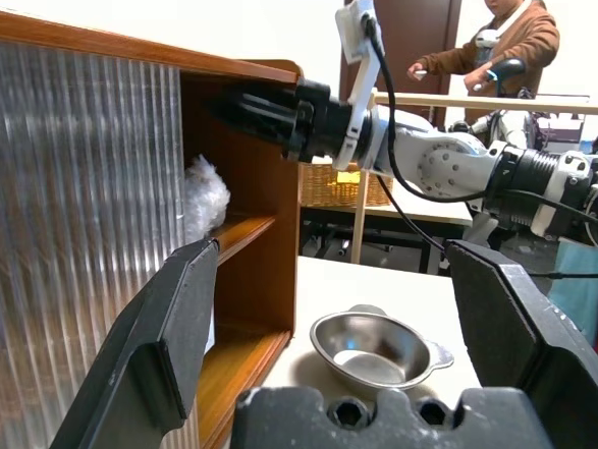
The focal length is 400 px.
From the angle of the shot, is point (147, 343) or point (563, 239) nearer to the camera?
point (147, 343)

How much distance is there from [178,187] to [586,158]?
30.1 cm

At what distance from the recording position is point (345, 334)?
474 mm

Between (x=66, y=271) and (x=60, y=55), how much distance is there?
0.089m

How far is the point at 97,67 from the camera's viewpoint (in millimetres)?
179

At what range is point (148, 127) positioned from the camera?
0.708 feet

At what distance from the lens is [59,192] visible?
168mm

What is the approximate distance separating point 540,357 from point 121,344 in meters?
0.072

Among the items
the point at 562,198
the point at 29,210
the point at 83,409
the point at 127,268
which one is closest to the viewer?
the point at 83,409

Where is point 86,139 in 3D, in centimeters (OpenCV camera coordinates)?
(-9.3, -3.7, 17.8)

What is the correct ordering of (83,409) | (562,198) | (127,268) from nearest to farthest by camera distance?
(83,409) < (127,268) < (562,198)

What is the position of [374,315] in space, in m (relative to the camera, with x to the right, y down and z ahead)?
(0.090, 0.108, 0.475)

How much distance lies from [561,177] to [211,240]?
300 millimetres

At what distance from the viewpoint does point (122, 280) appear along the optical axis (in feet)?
0.681

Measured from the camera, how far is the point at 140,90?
206 millimetres

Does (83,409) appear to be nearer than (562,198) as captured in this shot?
Yes

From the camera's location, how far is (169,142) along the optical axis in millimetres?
234

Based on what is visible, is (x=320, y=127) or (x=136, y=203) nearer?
(x=136, y=203)

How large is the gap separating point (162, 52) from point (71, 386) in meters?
0.166

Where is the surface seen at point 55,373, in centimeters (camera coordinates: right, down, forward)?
(-10.5, 6.5, 17.4)

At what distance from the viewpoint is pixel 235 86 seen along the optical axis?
353 mm

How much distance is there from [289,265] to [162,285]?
1.319 ft

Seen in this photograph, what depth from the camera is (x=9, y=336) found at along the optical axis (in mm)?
153
